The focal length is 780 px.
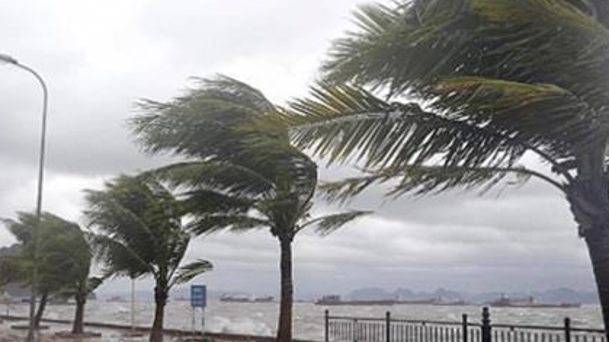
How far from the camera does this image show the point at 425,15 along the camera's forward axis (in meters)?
8.35

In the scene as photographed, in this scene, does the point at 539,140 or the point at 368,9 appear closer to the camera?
the point at 539,140

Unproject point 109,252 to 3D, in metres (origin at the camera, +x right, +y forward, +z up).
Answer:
(-6.49, 25.92, -2.71)

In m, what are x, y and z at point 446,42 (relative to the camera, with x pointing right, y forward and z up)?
(1.47, 8.22, 1.32)

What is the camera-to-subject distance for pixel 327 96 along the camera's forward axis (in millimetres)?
7511

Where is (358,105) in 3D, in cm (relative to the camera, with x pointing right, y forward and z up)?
(52, 767, 63)

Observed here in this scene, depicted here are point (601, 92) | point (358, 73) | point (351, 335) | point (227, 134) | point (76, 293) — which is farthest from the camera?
point (76, 293)

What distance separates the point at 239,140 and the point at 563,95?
1015 cm

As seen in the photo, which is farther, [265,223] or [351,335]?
[351,335]

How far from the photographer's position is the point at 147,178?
19.0 meters

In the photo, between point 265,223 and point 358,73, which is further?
point 265,223

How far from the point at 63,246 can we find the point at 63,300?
14.7 ft

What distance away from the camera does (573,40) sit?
6966 mm

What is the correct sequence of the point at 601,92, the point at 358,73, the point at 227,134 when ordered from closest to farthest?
the point at 601,92, the point at 358,73, the point at 227,134

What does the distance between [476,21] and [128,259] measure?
19.4 meters

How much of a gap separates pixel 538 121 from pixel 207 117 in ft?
34.1

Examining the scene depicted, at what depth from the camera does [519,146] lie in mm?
8056

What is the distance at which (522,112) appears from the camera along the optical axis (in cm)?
728

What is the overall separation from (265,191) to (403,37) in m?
9.52

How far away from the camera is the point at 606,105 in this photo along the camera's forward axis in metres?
7.36

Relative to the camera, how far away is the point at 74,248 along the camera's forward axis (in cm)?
3002

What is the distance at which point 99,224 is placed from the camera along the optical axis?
26216 mm

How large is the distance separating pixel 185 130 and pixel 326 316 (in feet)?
30.7
